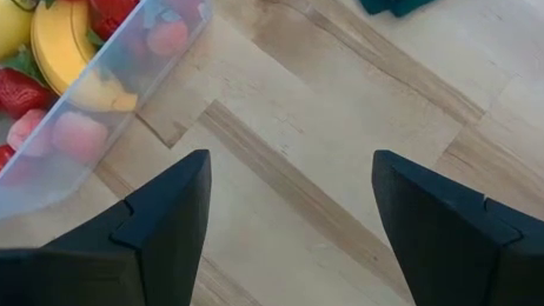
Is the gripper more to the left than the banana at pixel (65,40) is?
No.
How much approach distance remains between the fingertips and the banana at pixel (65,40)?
Around 5.3 in.
